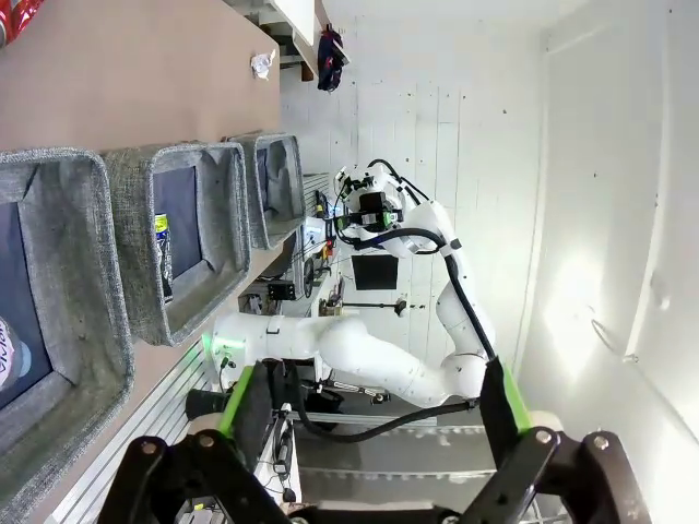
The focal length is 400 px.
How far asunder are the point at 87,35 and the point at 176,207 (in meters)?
0.289

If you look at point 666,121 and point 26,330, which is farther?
point 666,121

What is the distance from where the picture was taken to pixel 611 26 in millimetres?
1865

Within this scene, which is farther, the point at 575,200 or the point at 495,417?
the point at 575,200

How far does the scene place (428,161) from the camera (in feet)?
11.268

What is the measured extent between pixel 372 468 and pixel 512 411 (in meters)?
3.569

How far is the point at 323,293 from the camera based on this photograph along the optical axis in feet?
7.808

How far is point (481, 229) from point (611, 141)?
5.246ft

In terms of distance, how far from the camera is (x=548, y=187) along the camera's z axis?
3.247 meters

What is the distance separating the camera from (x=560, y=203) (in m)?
3.004

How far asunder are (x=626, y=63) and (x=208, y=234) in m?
2.582

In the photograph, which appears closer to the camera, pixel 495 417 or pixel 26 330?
pixel 495 417

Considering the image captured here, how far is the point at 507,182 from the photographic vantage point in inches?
133.87

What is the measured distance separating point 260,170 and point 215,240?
1.038 feet

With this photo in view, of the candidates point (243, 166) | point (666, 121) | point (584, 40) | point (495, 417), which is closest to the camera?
point (495, 417)

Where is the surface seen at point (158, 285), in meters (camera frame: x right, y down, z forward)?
(-0.196, 0.017, 0.369)

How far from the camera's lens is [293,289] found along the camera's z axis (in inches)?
83.64

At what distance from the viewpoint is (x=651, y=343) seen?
68.68 inches

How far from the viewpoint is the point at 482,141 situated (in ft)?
10.869

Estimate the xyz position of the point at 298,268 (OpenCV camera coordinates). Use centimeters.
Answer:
(-28.1, -0.2, 205.5)

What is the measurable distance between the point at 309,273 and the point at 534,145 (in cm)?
246.1

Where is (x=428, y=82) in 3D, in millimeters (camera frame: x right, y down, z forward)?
(674, -1649, 3203)

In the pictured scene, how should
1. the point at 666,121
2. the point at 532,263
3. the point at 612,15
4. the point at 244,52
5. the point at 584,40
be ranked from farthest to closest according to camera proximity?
the point at 532,263, the point at 584,40, the point at 612,15, the point at 666,121, the point at 244,52
